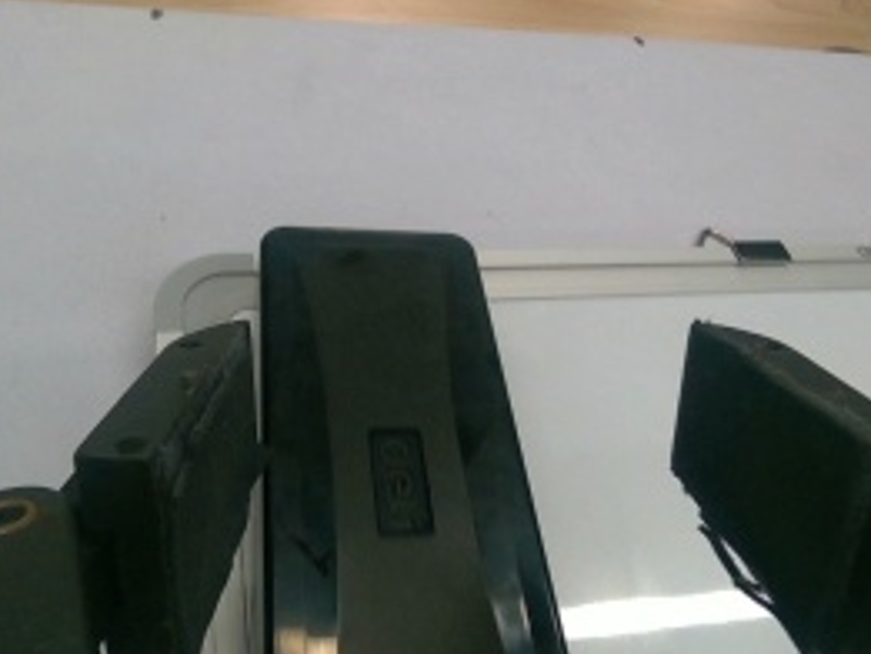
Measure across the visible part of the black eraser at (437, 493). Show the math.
True span ≈ 4.9 cm
Edge pixels: (266, 495), (533, 492)
Span in pixels = √((533 - 266)² + (495 - 492)²) = 267 px
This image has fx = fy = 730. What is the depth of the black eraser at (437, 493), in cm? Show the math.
Distance = focal length × true span / span in pixels = 730 × 4.9 / 267 = 13.4 cm
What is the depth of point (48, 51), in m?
0.25
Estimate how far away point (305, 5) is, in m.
0.30
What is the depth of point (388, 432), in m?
0.14
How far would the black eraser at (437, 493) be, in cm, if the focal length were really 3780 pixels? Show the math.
Distance = focal length × true span / span in pixels = 3780 × 4.9 / 267 = 69.4 cm
